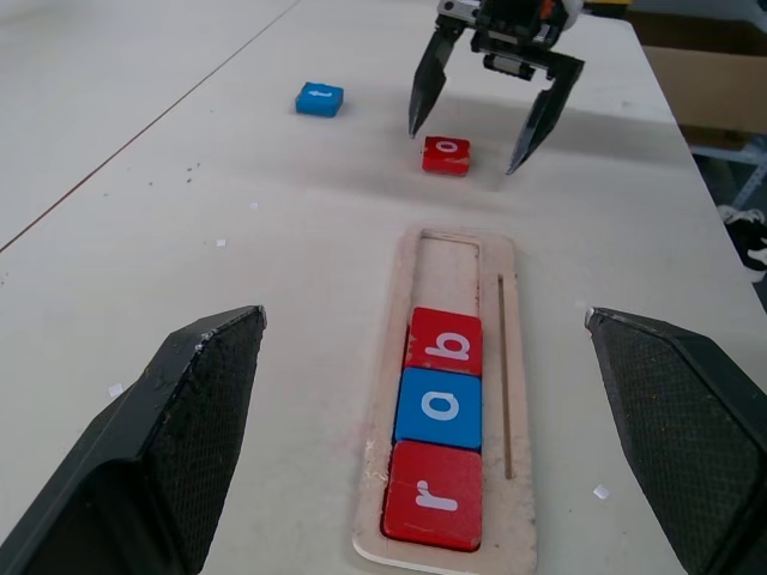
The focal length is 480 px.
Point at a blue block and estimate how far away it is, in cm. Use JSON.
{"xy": [440, 401], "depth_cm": 18.1}
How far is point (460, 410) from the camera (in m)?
0.179
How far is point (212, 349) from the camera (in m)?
0.076
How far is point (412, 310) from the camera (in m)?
0.219
